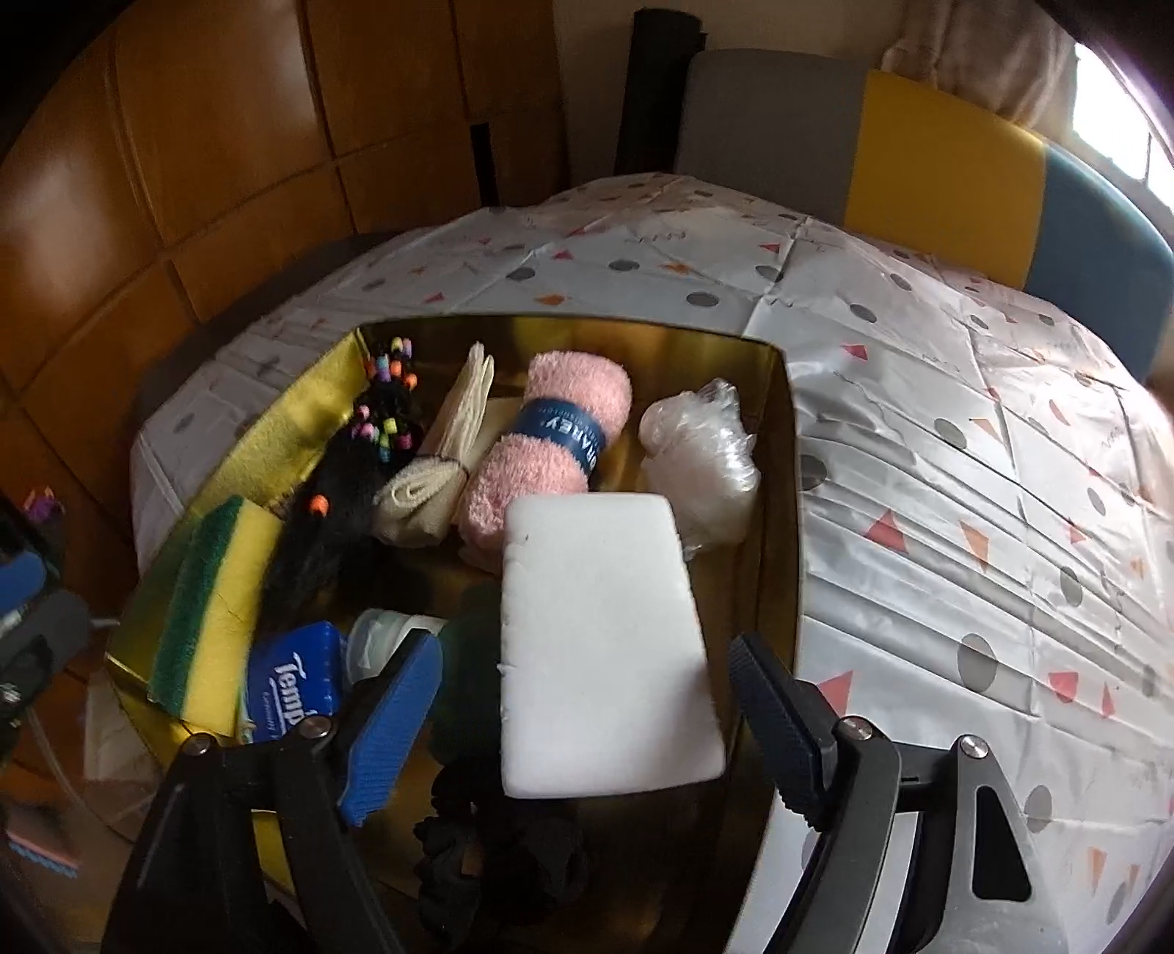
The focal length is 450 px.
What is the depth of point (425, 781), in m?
0.140
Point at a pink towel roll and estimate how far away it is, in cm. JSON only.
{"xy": [577, 402], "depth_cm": 20.0}
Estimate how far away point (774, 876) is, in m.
0.109
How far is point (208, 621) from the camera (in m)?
0.128
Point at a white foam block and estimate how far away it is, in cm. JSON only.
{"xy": [605, 680], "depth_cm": 11.1}
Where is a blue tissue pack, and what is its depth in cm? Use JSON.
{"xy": [295, 671], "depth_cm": 14.1}
